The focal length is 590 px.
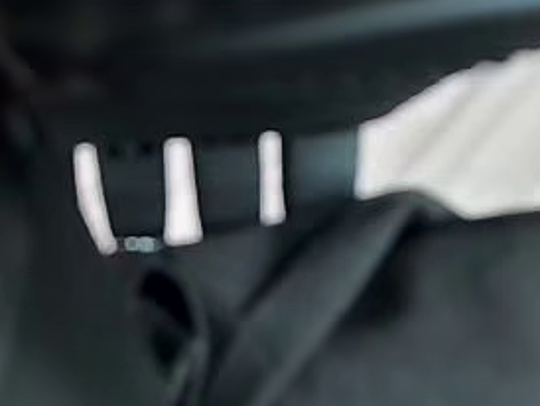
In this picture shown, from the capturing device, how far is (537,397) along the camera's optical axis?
0.449ft

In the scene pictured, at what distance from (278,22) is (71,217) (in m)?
0.04

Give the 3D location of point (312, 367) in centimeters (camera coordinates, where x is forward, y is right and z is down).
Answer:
(14.0, 0.9, 3.8)

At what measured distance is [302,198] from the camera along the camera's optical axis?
139mm

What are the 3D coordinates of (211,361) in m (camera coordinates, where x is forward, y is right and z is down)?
(0.132, -0.013, 0.035)

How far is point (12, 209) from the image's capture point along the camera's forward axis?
6.6cm

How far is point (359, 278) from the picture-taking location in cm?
15.4

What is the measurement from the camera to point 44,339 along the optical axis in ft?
0.22

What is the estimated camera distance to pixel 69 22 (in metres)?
0.07

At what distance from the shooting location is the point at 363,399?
5.57 inches

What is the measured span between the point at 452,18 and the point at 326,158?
7.8 centimetres

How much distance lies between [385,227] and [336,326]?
30mm

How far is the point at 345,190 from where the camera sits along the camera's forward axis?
16.2 centimetres

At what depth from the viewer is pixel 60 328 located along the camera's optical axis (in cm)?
7.0

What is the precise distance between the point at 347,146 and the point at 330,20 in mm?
109

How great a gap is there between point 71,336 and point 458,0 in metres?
0.06

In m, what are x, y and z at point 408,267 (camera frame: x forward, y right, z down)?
(0.163, 0.036, 0.017)

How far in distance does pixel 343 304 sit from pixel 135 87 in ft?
0.30
